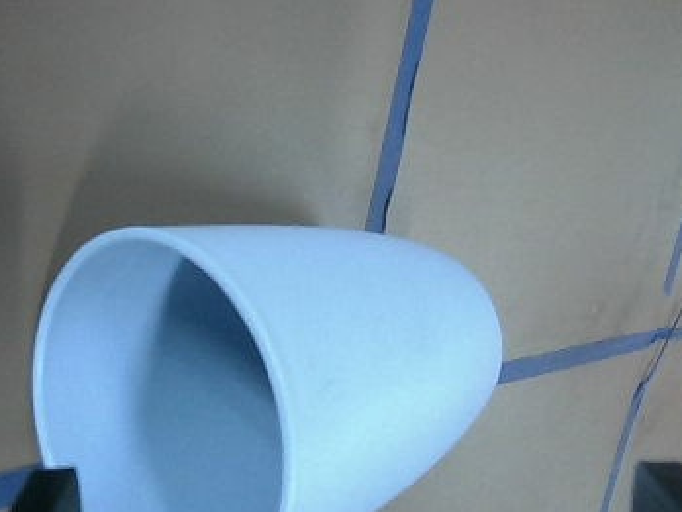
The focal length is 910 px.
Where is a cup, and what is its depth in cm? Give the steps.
Position in the image: (247, 383)
Edge pixels: (36, 422), (471, 422)
Span in the image = 471 − 36 = 435 px
Real span ≈ 11.1 cm
Depth = focal length × real span ÷ span in the image = 910 × 11.1 ÷ 435 = 23.2 cm
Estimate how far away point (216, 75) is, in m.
0.221
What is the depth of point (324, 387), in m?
0.180
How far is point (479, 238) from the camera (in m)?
0.322
